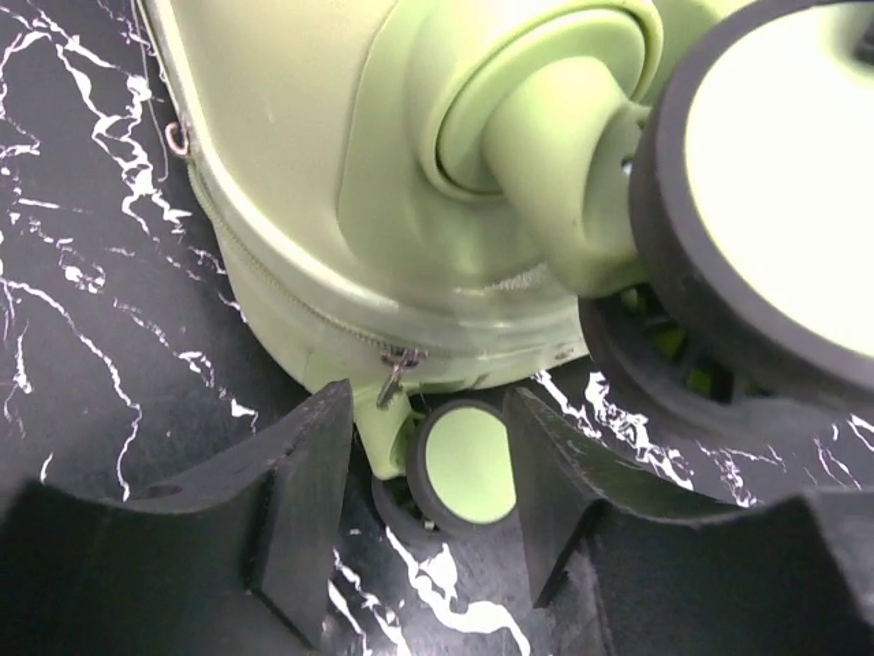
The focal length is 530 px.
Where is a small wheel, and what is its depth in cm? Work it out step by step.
Position in the image: (459, 470)
Edges: (449, 401), (468, 533)
Span in pixels = √((468 − 449)² + (533 − 401)²) = 133 px
Actual span ≈ 5.2 cm
Depth = focal length × actual span / span in pixels = 530 × 5.2 / 133 = 20.7 cm
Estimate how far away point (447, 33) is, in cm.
8.2
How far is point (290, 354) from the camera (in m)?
0.22
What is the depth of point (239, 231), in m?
0.14
